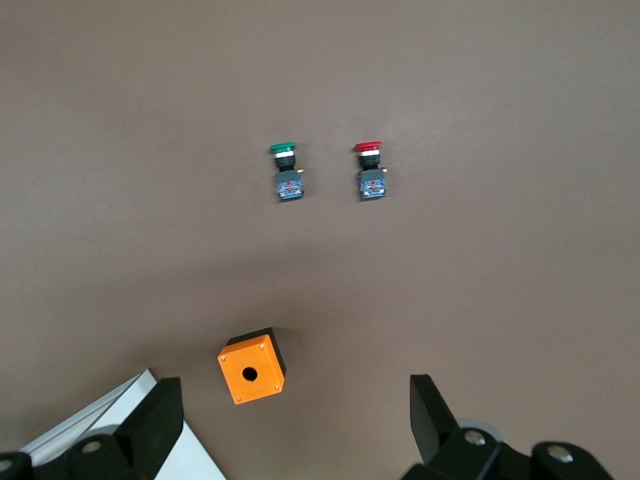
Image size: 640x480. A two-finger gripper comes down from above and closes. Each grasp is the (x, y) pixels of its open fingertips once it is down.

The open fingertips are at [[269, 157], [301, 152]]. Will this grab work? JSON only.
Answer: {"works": true}

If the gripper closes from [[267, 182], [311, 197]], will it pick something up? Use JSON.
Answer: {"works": true}

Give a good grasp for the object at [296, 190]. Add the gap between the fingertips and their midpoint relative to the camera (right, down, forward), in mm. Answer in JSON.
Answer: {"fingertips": [[269, 173], [309, 167]], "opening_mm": 58, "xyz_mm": [-47, -102, 559]}

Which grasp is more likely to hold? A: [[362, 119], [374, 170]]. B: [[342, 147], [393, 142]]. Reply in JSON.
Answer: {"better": "B", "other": "finger_hits_object"}

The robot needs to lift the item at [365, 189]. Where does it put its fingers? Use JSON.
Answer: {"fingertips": [[351, 172], [391, 168]]}

